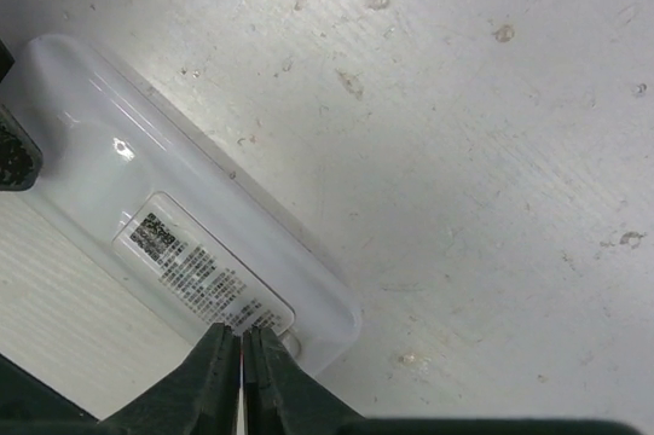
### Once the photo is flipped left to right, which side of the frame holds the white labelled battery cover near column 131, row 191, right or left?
Right

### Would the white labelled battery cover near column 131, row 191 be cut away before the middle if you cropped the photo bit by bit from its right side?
No

